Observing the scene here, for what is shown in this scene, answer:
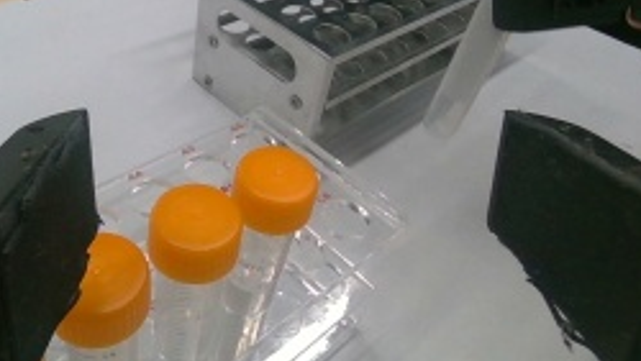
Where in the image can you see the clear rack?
[296,272]

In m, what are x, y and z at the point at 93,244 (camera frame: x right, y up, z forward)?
(-0.046, -0.013, 0.108)

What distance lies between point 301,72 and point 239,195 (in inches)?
6.63

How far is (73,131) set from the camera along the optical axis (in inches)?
3.20

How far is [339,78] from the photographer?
300mm

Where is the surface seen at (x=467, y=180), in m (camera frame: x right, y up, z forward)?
(0.085, 0.001, 0.344)

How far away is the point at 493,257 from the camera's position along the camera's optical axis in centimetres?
30.5

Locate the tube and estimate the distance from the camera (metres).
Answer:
[491, 32], 0.221 metres

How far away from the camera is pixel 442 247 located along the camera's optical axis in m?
0.302

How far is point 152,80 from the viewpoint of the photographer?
0.350m

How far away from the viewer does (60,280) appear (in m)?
0.077

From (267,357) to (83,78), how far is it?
21.6cm

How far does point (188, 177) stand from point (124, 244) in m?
0.091

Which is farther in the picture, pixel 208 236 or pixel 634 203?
pixel 208 236

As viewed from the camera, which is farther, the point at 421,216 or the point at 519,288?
the point at 421,216

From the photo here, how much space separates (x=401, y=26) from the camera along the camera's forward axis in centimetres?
30.9

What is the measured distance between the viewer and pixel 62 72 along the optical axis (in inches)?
13.24

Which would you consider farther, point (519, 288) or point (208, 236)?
point (519, 288)

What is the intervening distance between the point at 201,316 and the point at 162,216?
0.149 feet
